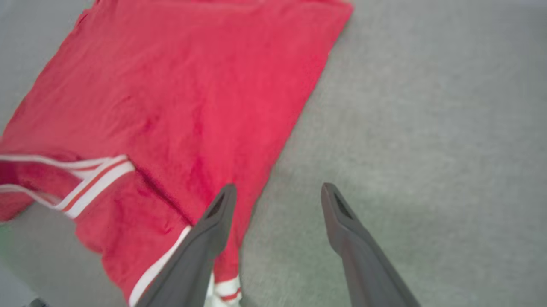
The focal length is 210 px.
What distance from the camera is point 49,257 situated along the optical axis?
0.692ft

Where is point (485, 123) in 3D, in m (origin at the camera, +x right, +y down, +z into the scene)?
(0.178, -0.024, 0.170)

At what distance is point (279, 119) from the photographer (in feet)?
0.594

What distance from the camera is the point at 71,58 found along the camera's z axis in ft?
0.803

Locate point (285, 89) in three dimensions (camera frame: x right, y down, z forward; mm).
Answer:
(12, -56, 187)

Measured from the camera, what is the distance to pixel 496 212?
15.0cm

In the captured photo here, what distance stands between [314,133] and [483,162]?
0.134 m

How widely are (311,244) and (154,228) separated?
118 millimetres

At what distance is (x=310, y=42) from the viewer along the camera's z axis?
19.4 centimetres

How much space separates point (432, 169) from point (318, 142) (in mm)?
91

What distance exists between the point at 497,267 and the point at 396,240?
0.234ft

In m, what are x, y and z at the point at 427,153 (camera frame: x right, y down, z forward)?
(0.124, 0.001, 0.168)

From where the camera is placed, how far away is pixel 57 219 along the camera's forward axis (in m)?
0.216

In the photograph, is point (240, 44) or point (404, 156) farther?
point (240, 44)

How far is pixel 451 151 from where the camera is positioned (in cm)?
16.6

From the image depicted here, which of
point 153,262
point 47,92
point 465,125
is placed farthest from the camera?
point 47,92

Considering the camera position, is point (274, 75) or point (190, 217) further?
point (274, 75)

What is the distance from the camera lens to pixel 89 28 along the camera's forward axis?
255mm

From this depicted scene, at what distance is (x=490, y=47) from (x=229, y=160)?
27.1 centimetres

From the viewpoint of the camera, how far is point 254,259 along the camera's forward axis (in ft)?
0.552

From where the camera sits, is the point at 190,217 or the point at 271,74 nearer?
the point at 190,217

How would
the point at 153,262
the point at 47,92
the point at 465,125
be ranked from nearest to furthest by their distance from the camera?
the point at 153,262 → the point at 465,125 → the point at 47,92

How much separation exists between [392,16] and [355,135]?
0.147 meters
